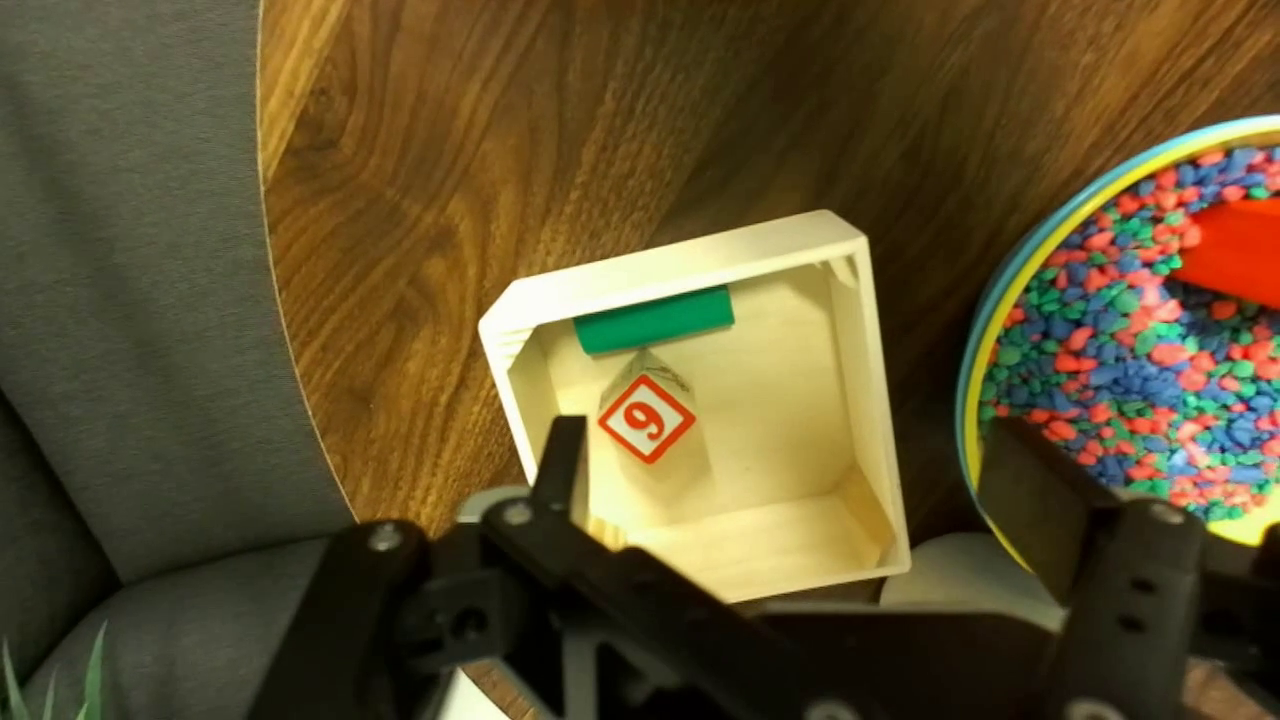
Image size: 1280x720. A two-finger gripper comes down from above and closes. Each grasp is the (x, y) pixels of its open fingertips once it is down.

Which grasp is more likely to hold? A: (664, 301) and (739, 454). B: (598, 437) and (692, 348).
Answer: B

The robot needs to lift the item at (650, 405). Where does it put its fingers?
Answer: [[600, 357], [691, 435]]

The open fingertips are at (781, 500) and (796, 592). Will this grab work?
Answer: Yes

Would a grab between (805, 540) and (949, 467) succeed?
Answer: No

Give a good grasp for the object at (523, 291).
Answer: [[826, 401], [897, 386]]

